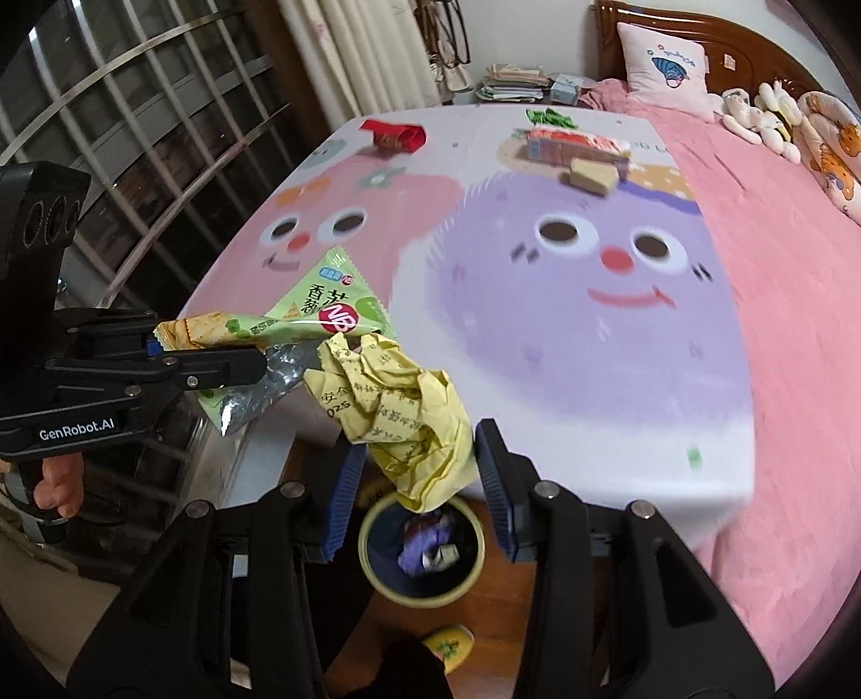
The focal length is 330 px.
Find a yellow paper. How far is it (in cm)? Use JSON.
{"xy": [396, 406], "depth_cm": 10.3}
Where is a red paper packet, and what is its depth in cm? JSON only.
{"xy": [396, 137], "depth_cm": 45.1}
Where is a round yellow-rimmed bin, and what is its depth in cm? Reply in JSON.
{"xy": [381, 535], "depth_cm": 59.2}
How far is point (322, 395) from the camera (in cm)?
11.4
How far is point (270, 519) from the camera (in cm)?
6.3
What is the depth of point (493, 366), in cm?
25.1
